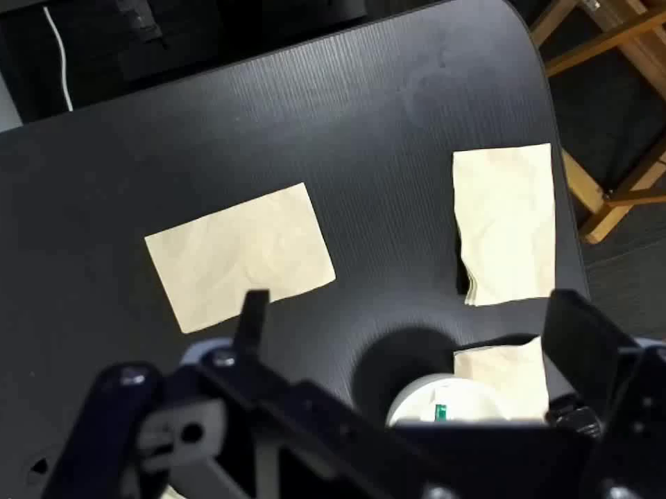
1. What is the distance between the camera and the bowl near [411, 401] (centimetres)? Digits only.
54.7
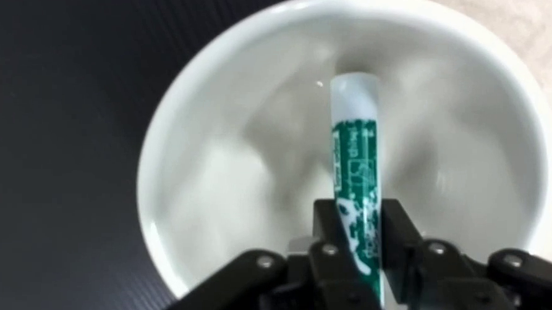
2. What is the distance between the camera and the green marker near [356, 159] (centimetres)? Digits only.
15.7
